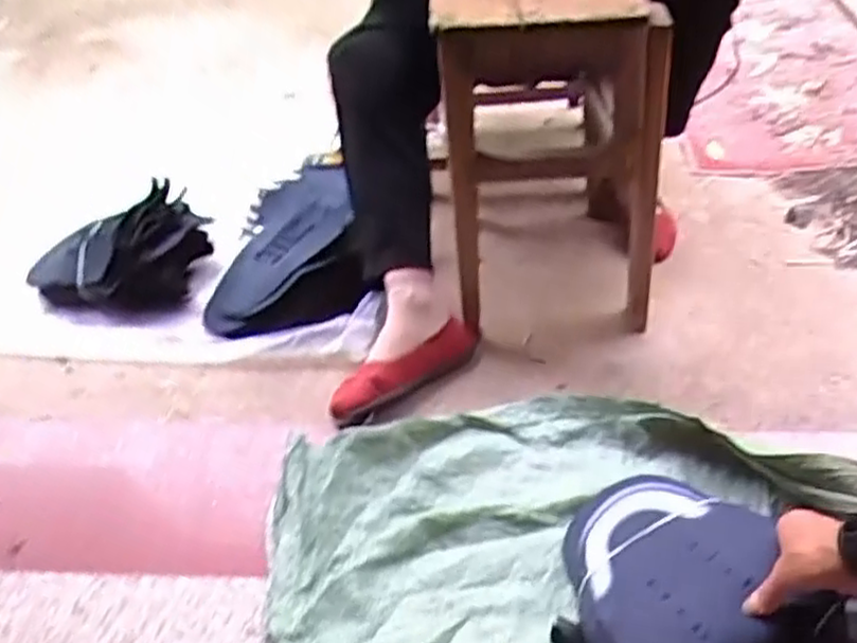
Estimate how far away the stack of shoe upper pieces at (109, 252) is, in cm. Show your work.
Edges: (37, 290), (185, 191)
Actual span ≈ 27.2 cm
Span in pixels = √((185 − 37)² + (290 − 191)²) = 178 px
Focal length ≈ 770 px
Distance = focal length × actual span ÷ span in pixels = 770 × 27.2 ÷ 178 = 117.7 cm
